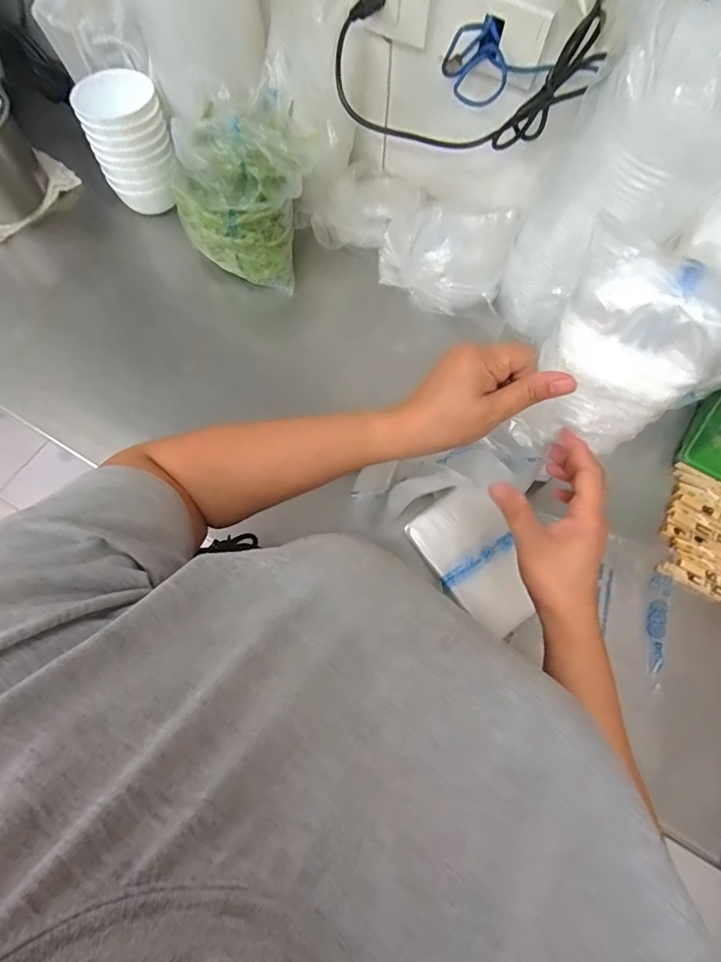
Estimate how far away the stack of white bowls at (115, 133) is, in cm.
65.0
